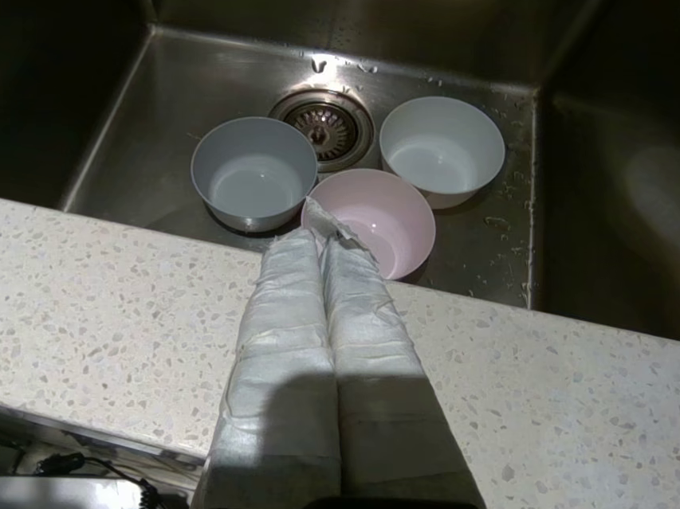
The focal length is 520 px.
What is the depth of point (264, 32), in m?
0.591
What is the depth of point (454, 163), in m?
0.529
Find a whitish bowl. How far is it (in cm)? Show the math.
Pixel: (442, 150)
Endpoints: (398, 106), (486, 185)
Span in the image = sqrt((486 - 398)^2 + (185 - 106)^2) = 118 px
Real span: about 12.0 cm
Distance = focal length * real span / span in the image = 520 * 12.0 / 118 = 52.9 cm
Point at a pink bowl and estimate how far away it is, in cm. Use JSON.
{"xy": [378, 221], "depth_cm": 48.7}
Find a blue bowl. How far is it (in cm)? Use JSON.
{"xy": [253, 174], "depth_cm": 52.9}
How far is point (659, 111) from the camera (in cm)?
35.1
